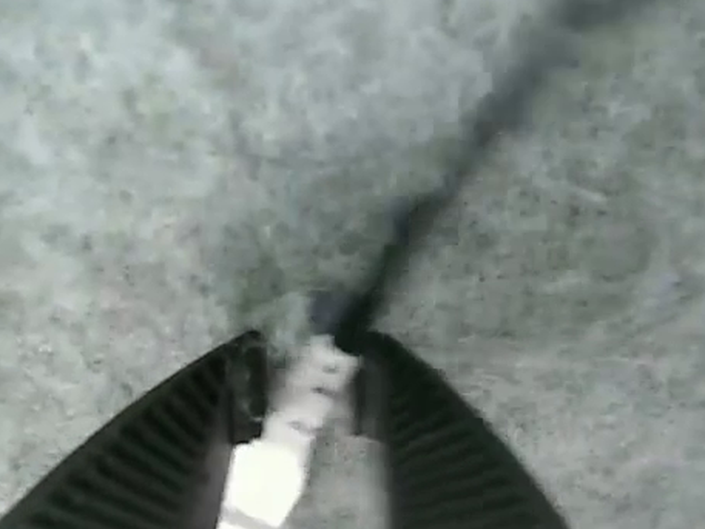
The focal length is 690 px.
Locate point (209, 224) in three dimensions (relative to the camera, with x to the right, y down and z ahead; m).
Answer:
(-0.022, -0.006, 0.106)

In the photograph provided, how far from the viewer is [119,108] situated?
9.8 centimetres

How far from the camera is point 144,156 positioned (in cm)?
10.1

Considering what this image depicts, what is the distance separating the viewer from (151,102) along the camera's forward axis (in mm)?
97

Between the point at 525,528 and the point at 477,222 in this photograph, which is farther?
the point at 477,222

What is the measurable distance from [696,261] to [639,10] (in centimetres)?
4.1

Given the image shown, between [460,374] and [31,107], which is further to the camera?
[460,374]

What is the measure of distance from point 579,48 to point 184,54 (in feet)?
0.176

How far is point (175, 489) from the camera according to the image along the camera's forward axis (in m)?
0.093

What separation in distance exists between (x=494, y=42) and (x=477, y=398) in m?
0.061

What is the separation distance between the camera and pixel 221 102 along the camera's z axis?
9.7 cm

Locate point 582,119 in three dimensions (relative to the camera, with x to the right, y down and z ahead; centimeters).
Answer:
(3.2, -2.1, 9.9)

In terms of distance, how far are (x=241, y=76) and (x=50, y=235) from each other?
0.040 m

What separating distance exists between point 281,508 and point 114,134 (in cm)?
7.3

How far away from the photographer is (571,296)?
0.113 meters

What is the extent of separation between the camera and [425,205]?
10.6 cm

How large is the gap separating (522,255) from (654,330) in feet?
0.088

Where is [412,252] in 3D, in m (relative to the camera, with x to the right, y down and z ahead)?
(0.009, -0.002, 0.110)

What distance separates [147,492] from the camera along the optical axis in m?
0.092

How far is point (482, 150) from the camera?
0.101 metres

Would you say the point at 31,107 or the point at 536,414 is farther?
the point at 536,414
